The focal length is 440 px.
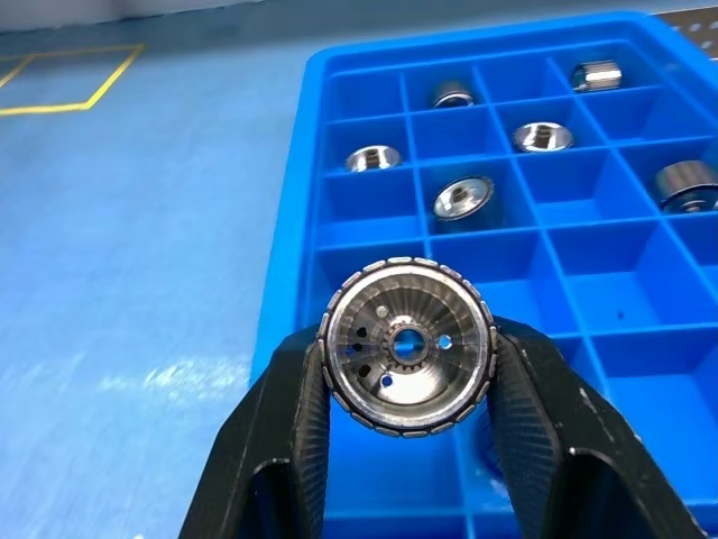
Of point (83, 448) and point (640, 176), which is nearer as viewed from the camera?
point (83, 448)

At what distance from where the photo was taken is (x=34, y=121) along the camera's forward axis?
0.406 m

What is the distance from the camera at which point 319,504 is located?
77 mm

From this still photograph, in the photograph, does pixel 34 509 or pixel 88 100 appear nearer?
pixel 34 509

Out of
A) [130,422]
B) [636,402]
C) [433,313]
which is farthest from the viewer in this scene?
[130,422]

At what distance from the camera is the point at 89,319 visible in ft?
0.796

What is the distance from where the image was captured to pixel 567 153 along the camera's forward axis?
22.9cm

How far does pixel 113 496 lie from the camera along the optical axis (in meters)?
0.179

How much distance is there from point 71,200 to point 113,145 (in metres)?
0.069

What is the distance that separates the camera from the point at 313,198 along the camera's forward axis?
21.3cm

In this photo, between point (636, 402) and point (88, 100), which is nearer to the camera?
point (636, 402)

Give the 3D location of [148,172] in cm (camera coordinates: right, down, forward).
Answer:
(-16.1, -7.8, 33.1)

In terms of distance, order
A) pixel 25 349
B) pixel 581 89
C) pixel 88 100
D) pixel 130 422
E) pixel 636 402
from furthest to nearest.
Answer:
pixel 88 100 → pixel 581 89 → pixel 25 349 → pixel 130 422 → pixel 636 402

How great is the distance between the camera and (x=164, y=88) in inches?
16.54

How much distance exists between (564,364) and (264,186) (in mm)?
259

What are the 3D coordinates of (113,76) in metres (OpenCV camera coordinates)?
(-0.256, -0.206, 0.450)

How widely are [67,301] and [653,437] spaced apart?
0.298 m

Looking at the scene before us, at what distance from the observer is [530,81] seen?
0.305 meters

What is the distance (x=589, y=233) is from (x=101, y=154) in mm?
361

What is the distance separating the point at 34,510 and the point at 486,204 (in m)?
0.239

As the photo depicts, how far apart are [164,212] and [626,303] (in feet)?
0.914

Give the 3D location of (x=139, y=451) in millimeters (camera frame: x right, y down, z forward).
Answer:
(-96, 77, 189)

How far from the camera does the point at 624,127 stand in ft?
0.907
